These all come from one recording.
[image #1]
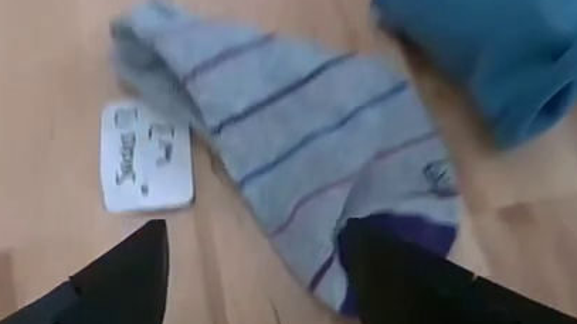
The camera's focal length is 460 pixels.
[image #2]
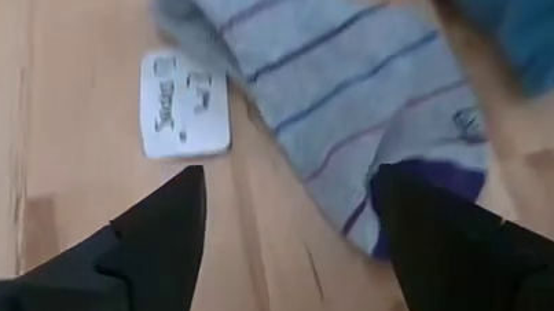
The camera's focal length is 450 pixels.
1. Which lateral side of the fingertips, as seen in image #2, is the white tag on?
Left.
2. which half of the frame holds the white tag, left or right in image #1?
Left.
